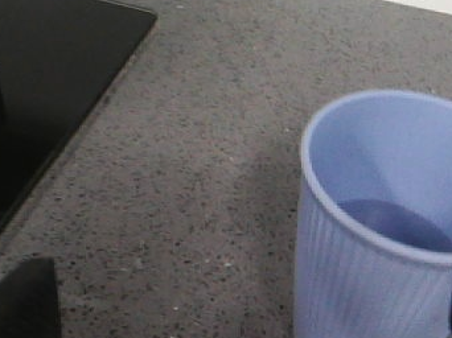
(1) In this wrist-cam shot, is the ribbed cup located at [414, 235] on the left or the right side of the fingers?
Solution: Right
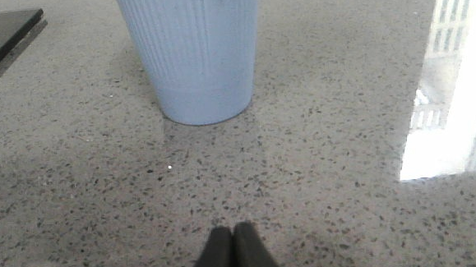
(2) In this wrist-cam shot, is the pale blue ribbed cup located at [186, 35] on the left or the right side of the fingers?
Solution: Left
